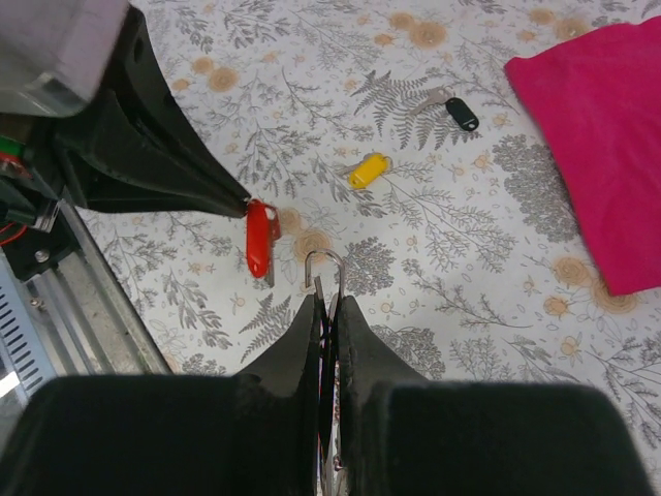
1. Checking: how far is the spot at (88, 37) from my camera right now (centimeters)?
8.2 cm
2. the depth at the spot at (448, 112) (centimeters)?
45.6 cm
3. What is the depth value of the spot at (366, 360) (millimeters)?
86 mm
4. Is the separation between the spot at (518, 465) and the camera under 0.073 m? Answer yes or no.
yes
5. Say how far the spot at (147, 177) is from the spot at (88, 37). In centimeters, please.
8.1 cm
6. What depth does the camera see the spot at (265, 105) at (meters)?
0.487 m
